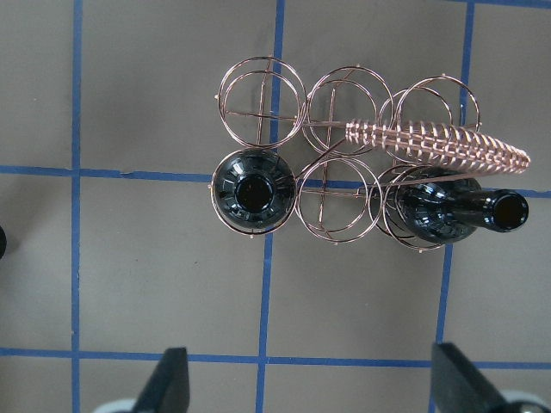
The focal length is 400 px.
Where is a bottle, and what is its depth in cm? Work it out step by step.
Position in the image: (441, 212)
Edges: (459, 179), (465, 236)
Span in pixels = sqrt((465 - 459)^2 + (236 - 179)^2) = 57 px
True span: about 5.0 cm
Distance = focal length * true span / span in pixels = 400 * 5.0 / 57 = 35.1 cm
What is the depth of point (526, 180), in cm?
52.2
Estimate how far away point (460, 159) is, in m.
0.186
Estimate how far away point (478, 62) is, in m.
0.501
